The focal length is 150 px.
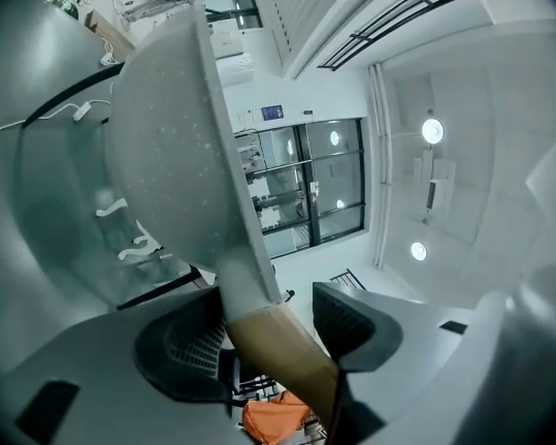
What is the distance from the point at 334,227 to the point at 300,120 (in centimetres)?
294.0

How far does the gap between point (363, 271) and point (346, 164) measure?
131.64 inches

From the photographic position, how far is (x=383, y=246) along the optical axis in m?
4.076

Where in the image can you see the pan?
[167, 153]

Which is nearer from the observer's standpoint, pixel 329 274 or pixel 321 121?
pixel 321 121

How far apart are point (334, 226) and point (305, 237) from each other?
35.61 inches

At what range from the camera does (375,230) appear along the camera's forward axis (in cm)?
428.3

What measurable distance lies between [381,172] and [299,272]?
339.8cm

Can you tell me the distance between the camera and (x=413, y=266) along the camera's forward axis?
11.654 feet

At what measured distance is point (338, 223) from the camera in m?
4.298

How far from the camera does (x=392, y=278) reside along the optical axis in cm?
416.2

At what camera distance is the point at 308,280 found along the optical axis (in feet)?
14.654

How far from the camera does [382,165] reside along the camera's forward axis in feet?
10.964

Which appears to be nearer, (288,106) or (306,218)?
(288,106)

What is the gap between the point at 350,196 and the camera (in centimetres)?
405.1

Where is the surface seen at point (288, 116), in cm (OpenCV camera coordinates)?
(21.8, -208.7, 266.2)

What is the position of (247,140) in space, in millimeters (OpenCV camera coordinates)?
(-614, -1624, 2819)
